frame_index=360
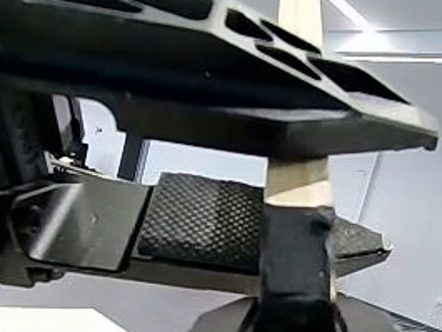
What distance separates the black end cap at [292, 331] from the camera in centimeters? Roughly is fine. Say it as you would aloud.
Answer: Nine centimetres.
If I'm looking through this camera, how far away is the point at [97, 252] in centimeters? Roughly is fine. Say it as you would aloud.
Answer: Fourteen centimetres.
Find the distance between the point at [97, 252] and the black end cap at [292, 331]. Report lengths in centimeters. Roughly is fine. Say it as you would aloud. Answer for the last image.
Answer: Seven centimetres.
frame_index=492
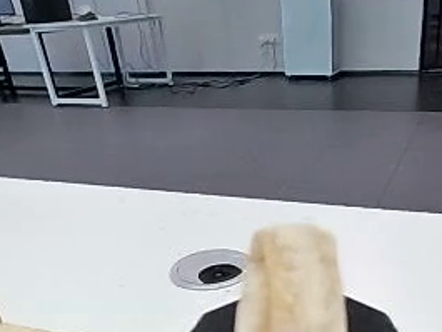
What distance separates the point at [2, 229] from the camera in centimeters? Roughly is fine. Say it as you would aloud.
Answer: Forty-four centimetres.
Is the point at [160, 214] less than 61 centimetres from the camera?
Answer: Yes.
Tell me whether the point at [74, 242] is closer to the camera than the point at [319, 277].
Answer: No.
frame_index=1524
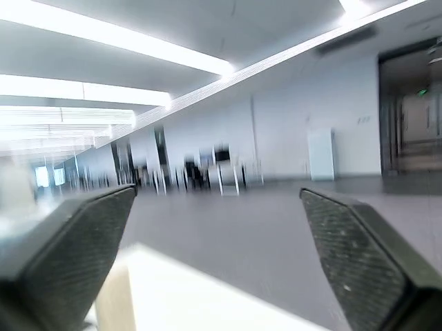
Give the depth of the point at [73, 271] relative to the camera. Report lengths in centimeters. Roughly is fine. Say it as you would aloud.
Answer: Six centimetres.
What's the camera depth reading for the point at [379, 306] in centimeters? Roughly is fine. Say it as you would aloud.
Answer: Six centimetres.
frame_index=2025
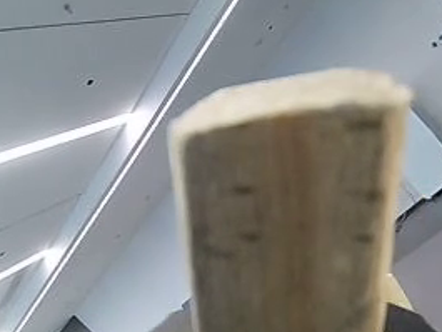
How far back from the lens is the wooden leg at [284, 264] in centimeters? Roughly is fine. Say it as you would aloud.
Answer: Six centimetres.
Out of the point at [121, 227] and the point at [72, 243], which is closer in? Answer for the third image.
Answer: The point at [72, 243].
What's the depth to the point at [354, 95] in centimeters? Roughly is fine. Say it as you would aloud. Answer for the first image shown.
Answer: Ten centimetres.
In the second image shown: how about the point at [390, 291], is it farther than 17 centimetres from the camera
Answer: Yes.
